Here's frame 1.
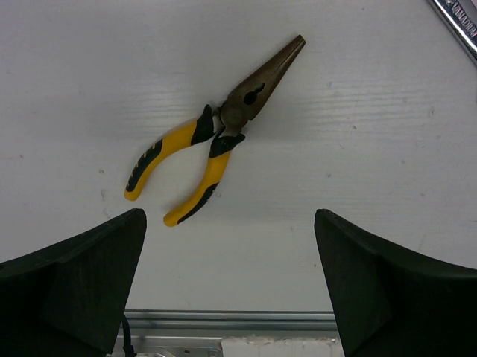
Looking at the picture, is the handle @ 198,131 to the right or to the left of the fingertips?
left
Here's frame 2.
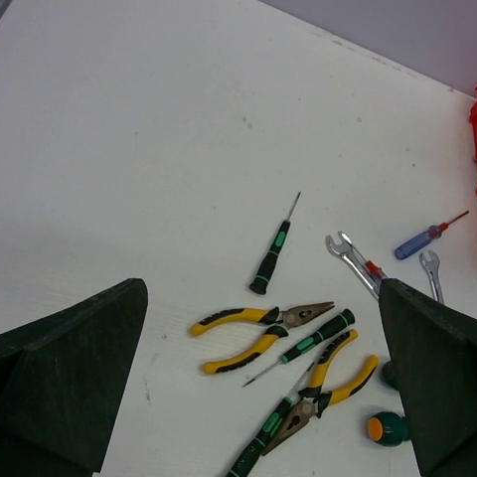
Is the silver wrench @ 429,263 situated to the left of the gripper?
no
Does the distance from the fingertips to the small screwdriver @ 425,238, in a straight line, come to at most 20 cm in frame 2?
no
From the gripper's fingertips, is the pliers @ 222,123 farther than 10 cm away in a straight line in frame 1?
no
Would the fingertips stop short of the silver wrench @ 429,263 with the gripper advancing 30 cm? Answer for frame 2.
no
